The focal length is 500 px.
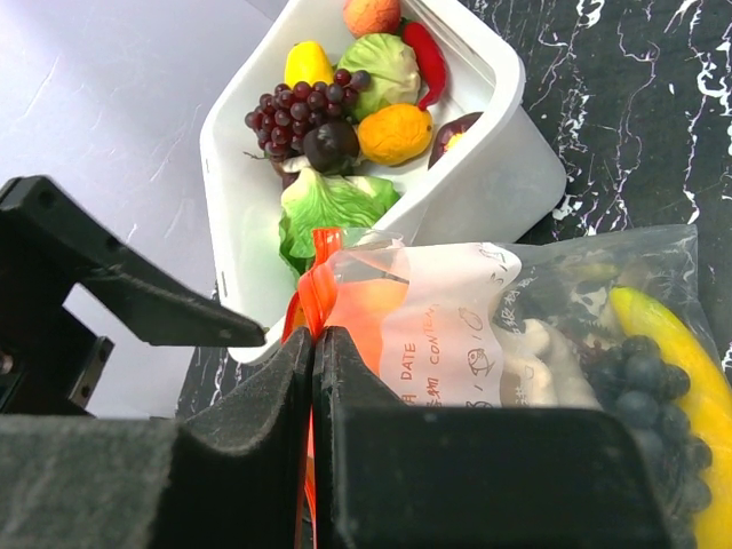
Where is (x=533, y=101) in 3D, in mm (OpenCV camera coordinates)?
(157, -163, 474)

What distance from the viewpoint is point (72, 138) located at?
0.700m

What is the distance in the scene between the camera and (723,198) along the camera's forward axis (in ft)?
1.100

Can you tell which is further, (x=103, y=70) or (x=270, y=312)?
(x=103, y=70)

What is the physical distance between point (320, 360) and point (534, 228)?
349 millimetres

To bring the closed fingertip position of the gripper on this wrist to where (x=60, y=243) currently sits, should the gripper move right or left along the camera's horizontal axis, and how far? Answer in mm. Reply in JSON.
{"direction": "left", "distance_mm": 112}

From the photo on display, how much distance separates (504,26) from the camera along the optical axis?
21.12 inches

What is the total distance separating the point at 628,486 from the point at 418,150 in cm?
52.4

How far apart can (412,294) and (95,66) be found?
76.0cm

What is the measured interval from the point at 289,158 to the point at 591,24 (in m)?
0.347

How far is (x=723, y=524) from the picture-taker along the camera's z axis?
0.852ft

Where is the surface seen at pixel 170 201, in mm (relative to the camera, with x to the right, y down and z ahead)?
(-322, -119, 802)

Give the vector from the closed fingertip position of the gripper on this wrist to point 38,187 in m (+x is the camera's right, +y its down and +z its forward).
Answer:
(-0.119, -0.054, 0.046)

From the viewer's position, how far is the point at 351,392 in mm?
90

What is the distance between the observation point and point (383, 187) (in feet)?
1.777

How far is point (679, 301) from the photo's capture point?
0.327 m

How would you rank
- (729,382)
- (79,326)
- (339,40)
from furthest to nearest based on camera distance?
(339,40), (729,382), (79,326)

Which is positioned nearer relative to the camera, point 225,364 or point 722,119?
point 722,119

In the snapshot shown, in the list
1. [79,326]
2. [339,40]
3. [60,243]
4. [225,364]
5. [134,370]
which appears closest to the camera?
[60,243]

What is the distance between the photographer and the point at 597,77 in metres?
0.434

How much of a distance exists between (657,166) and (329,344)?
1.146ft

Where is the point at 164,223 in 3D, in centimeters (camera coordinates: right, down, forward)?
(-33.1, -8.3, 79.6)

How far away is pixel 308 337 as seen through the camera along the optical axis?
13.2 centimetres

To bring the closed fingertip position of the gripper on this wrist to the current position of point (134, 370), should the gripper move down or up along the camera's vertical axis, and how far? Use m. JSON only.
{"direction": "down", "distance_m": 0.135}

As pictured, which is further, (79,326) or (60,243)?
(79,326)

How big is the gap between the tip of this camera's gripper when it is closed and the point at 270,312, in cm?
32.0

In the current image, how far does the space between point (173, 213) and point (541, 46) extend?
59.4cm
